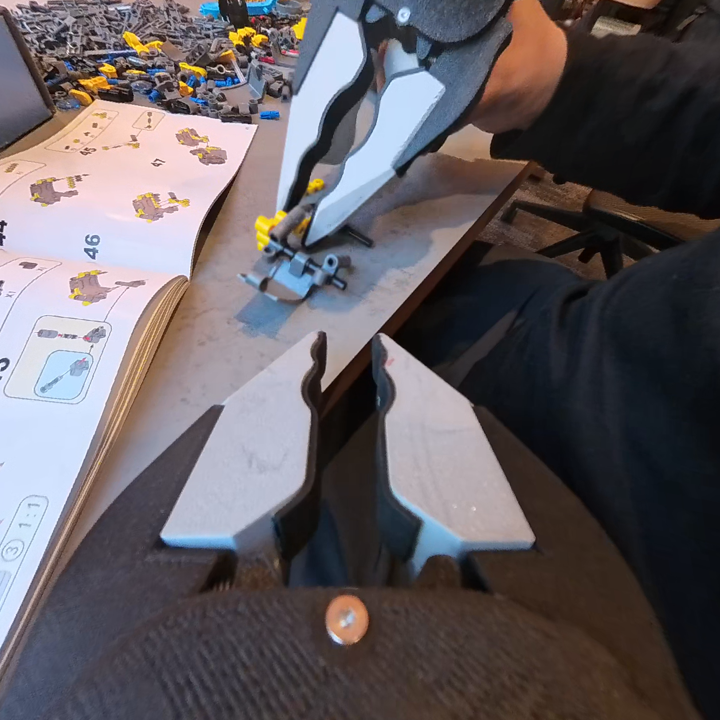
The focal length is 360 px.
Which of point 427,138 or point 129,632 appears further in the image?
point 427,138

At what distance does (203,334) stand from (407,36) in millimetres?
176

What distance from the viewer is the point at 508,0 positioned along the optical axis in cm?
16.2

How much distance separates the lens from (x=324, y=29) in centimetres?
18.3

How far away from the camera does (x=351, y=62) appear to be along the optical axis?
0.182 m

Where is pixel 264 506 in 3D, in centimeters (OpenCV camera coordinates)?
(-1.9, 2.9, 6.8)

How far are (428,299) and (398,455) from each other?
11.43 inches

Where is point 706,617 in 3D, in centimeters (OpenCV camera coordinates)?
(11.4, 8.5, 11.8)

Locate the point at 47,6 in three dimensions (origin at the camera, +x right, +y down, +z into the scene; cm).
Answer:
(-30.3, -34.0, 34.8)

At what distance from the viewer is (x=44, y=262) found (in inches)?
6.46

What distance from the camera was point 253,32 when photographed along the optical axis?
38.2 centimetres

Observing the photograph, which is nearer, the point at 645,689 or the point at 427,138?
the point at 645,689

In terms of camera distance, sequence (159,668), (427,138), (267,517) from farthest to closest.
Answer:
(427,138), (267,517), (159,668)

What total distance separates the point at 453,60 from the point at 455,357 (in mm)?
216

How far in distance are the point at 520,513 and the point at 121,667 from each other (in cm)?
6.6

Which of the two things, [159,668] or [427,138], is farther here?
[427,138]

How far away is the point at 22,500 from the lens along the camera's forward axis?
0.114m

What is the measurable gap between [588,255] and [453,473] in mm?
1440

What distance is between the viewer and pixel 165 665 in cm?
4.4

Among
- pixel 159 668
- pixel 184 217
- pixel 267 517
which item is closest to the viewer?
pixel 159 668

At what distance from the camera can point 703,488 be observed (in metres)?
0.128

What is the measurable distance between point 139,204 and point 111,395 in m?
0.124

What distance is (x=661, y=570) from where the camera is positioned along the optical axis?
130mm
